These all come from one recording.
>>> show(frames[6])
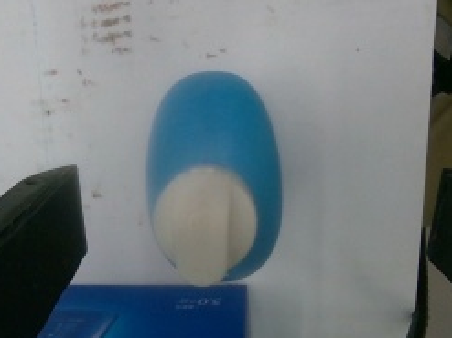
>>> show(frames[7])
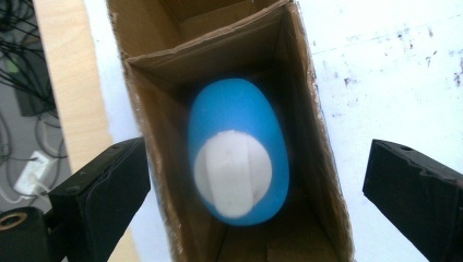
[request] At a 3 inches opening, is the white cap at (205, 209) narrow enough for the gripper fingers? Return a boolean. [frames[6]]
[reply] true
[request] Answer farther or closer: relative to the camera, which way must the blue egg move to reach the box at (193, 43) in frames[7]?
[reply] farther
